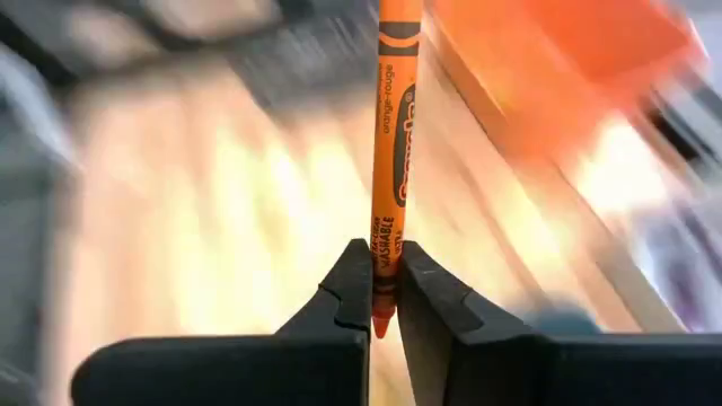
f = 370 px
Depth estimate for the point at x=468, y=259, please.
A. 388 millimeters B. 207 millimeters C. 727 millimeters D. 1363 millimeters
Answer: A. 388 millimeters
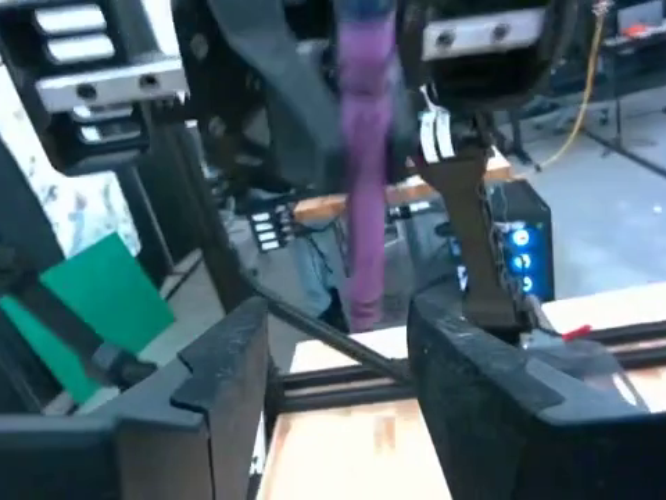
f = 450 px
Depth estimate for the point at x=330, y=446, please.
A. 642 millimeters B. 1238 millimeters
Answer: A. 642 millimeters
